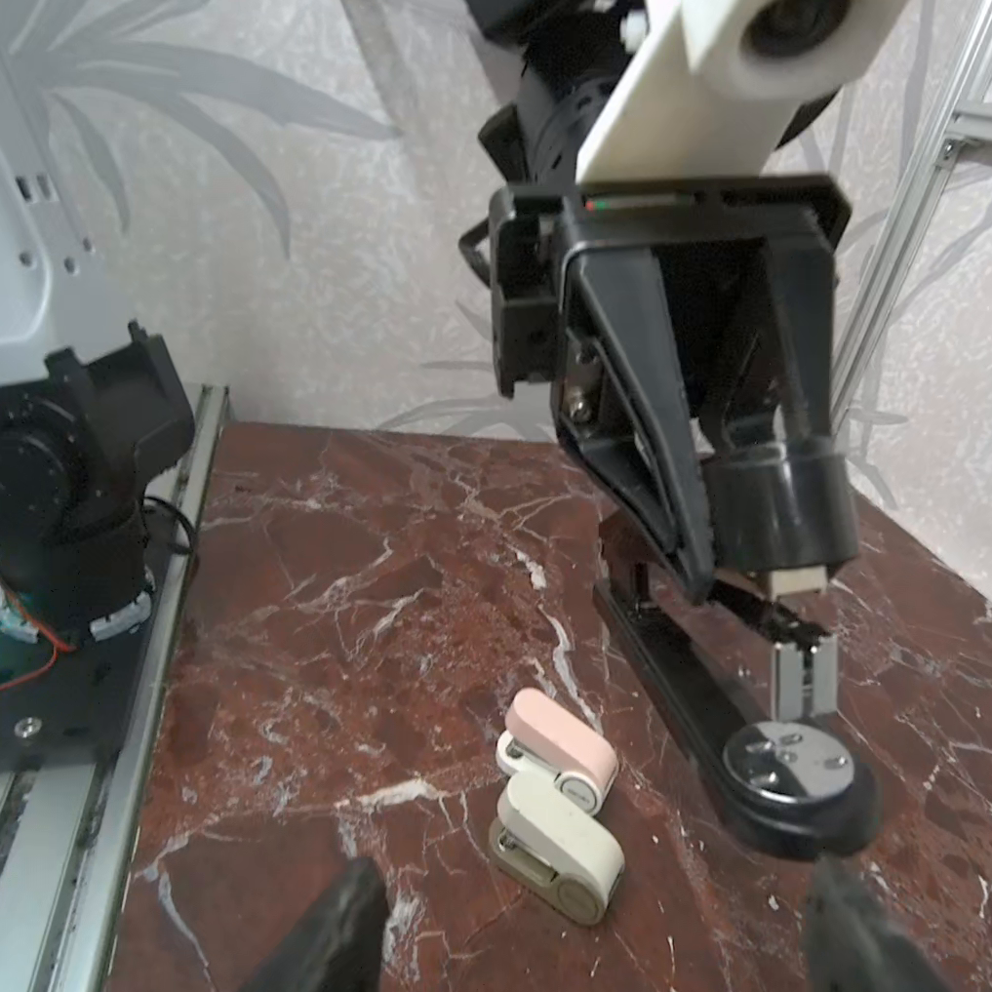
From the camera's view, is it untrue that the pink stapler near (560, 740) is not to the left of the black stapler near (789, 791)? Yes
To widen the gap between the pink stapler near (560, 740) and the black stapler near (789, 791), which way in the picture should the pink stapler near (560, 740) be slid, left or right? Left
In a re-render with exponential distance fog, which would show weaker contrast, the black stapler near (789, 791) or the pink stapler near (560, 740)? The pink stapler
